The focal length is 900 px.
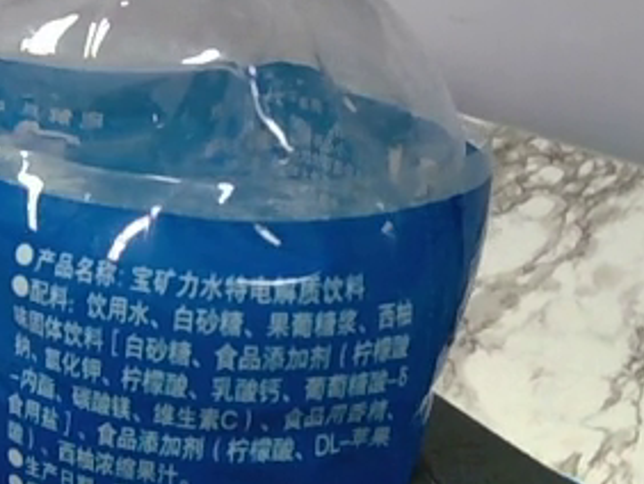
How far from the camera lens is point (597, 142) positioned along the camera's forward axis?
0.875m

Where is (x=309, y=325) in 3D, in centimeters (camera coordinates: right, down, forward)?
(-0.1, 0.7, 7.5)

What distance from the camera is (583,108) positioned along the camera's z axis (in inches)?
33.85

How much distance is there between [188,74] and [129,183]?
11 millimetres

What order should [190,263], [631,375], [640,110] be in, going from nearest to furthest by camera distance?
[190,263] → [631,375] → [640,110]

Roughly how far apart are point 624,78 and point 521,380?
32.0cm

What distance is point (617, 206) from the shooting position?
30.48 inches

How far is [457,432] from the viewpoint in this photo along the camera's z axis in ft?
0.318

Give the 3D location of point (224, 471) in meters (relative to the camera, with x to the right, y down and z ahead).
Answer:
(-0.009, 0.020, 0.078)

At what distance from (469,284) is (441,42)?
0.841 meters

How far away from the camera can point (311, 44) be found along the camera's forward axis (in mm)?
82

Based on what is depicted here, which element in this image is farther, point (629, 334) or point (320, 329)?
point (629, 334)

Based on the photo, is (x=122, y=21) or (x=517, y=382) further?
(x=517, y=382)

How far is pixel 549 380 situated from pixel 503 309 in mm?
71

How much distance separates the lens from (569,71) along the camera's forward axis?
0.843 meters

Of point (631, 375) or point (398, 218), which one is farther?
point (631, 375)

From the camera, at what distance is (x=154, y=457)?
7.7 centimetres

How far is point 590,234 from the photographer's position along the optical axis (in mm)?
753

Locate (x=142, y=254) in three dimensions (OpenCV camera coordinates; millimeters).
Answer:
(-15, 1, 72)

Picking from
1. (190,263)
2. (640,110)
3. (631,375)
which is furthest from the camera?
(640,110)

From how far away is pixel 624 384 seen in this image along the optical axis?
0.644 metres
